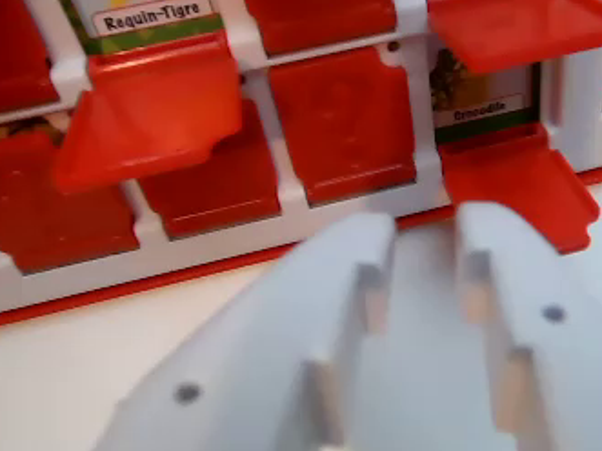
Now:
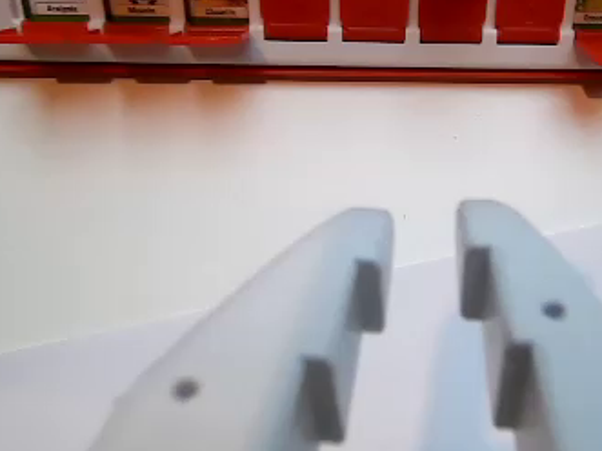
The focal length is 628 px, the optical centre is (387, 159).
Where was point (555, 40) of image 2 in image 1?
[411, 177]
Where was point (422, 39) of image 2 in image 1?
[172, 234]
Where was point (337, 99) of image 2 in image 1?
[63, 345]
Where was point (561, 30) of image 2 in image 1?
[416, 161]
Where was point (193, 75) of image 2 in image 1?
out of view
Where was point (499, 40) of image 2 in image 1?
[312, 203]
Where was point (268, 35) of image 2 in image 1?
out of view
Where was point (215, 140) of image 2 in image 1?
out of view
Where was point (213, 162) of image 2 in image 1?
out of view
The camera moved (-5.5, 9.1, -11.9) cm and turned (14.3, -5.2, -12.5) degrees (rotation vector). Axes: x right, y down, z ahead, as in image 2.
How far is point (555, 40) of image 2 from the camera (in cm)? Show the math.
Same point in image 1: (411, 177)
Lens distortion: small
Without the rotation = (411, 177) rotated by (-14.3, 5.2, 12.5) degrees = (448, 349)
Shift in y = 349 - 40 = 309 px
Pixels from centre = 349 - 159 = 190 px
Depth = (focal length * move down - pixels from centre * move ahead) / shift = (628 * 9.1 - 190 * (-11.9)) / 309 = (5714.8 - (-2261)) / 309 = 7975.8 / 309 = 25.8 cm
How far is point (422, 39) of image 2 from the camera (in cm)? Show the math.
Same point in image 1: (172, 234)
Lens distortion: small
Without the rotation = (172, 234) rotated by (-14.3, 5.2, 12.5) degrees = (196, 351)
Shift in y = 351 - 39 = 312 px
Pixels from centre = 351 - 159 = 192 px
Depth = (focal length * move down - pixels from centre * move ahead) / shift = (628 * 9.1 - 192 * (-11.9)) / 312 = (5714.8 - (-2284.8)) / 312 = 7999.6 / 312 = 25.6 cm
